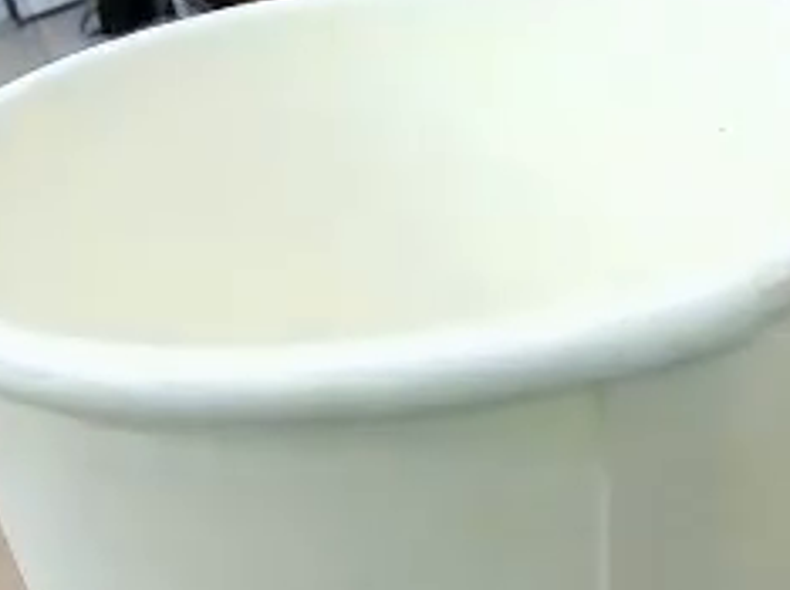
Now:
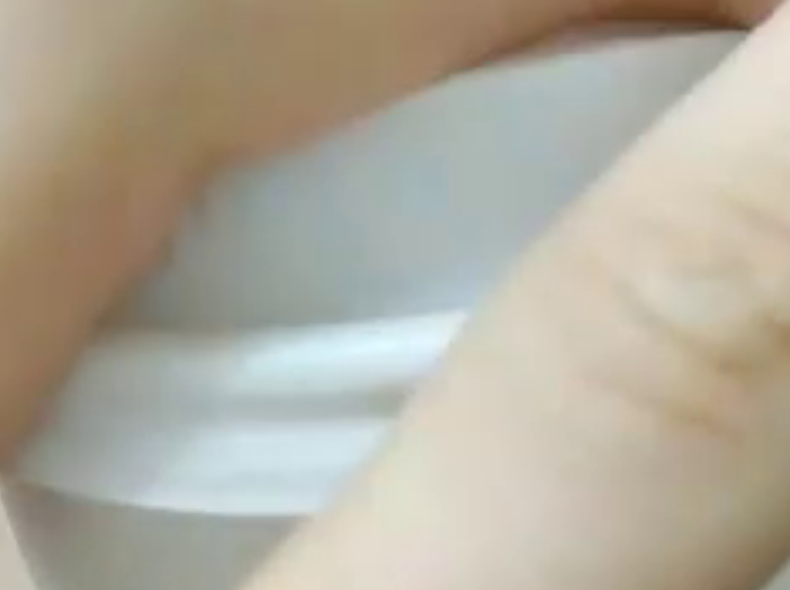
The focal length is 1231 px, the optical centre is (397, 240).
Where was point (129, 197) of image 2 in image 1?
moved
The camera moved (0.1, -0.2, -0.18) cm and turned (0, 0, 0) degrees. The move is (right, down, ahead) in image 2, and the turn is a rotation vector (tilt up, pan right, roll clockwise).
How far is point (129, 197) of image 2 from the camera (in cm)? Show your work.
In image 1: it moved, so can't triangulate
Depth by eye ≈ 7.1 cm
